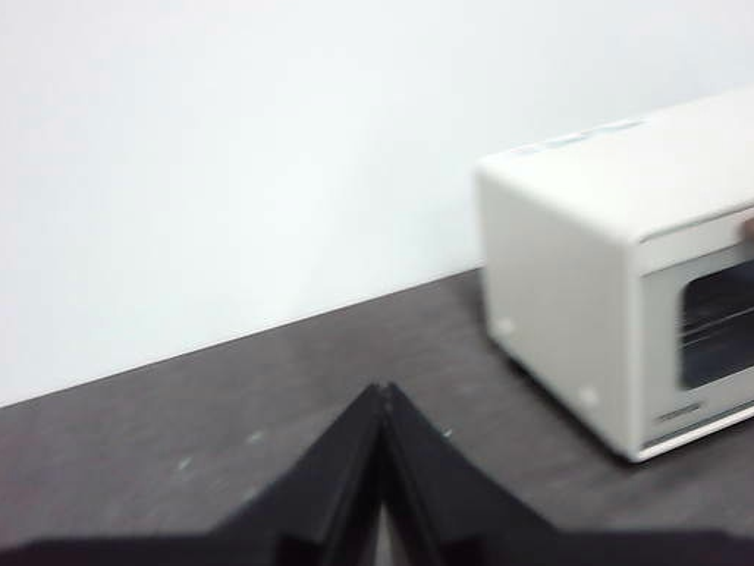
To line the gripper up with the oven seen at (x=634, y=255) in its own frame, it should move 0.153 m to the right and 0.062 m down.
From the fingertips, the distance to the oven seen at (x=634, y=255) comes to 0.323 m.
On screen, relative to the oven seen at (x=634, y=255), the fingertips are lower.
